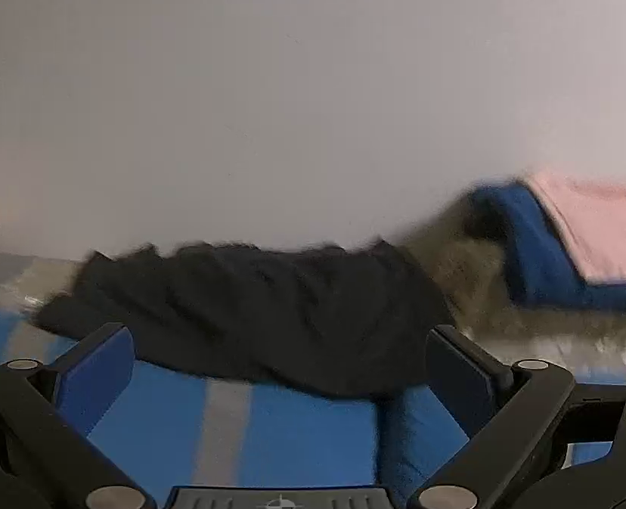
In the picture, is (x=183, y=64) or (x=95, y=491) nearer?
(x=95, y=491)

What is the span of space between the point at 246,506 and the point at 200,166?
0.779 metres

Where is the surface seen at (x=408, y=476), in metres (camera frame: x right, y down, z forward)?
(0.102, 0.235, 0.553)

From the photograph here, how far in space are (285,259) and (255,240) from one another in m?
0.152

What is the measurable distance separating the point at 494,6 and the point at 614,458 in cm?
84.2

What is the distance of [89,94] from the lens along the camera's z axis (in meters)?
0.776

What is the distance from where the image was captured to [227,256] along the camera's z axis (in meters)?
0.682

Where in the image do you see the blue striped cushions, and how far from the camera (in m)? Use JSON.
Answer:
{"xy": [286, 428], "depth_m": 0.549}

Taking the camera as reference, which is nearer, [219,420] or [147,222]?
[219,420]

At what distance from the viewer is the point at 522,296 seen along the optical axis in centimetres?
60.0

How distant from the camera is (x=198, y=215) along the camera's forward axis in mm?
825

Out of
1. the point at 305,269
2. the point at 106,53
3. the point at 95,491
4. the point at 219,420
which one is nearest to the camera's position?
the point at 95,491

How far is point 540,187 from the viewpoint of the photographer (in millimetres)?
726

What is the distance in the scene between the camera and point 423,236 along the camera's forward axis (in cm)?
84.2

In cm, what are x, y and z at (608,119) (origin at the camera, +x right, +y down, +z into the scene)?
(49.2, -21.2, 81.3)

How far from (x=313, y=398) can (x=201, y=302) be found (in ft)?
0.522

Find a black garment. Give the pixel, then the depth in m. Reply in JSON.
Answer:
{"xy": [255, 307], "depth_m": 0.604}

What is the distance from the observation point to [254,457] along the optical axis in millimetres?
530

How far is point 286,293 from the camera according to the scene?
0.638 metres
